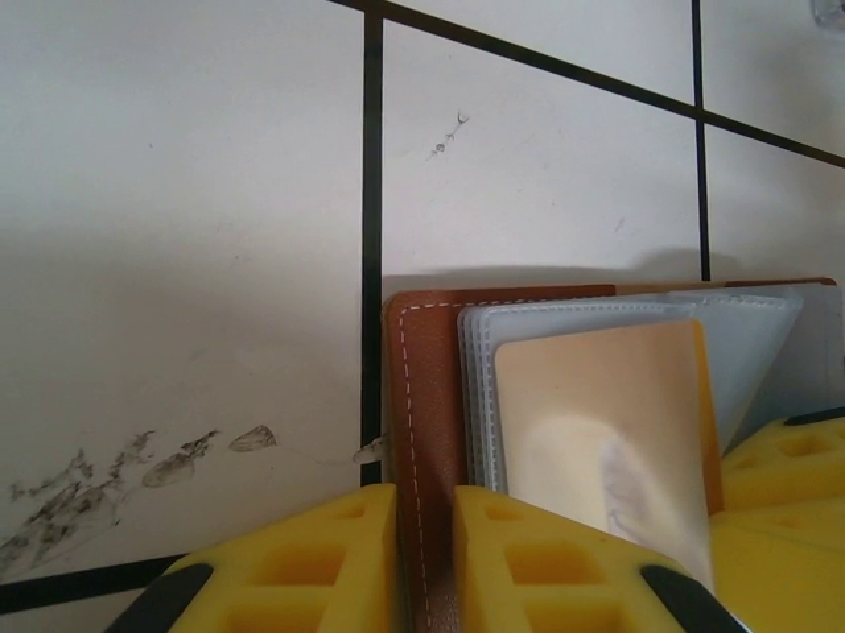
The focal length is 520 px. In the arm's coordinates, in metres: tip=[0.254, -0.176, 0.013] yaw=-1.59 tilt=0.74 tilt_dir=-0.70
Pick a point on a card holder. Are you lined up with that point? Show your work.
Card holder: pixel (425, 383)
Going straight down, the gripper lands at: (427, 509)
Gap right in the picture ≈ 0.000 m
Gap up in the picture ≈ 0.023 m
Picture right, in the arm's axes = (cos(yaw), sin(yaw)) = (cos(-1.59), sin(-1.59)) = (-0.019, -1.000)
Picture up, in the arm's axes = (-sin(yaw), cos(yaw)) = (1.000, -0.019)
Move = gap right × picture right + gap up × picture up = 0.000 × (-0.019, -1.000) + 0.023 × (1.000, -0.019) = (0.023, 0.000) m
New position = tip + move = (0.254, -0.176) + (0.023, 0.000) = (0.277, -0.176) m
Length of the move = √(0.023² + 0.000²) = 0.023 m
Lined up (within 0.02 m)? 0.023 ≥ 0.02, so no
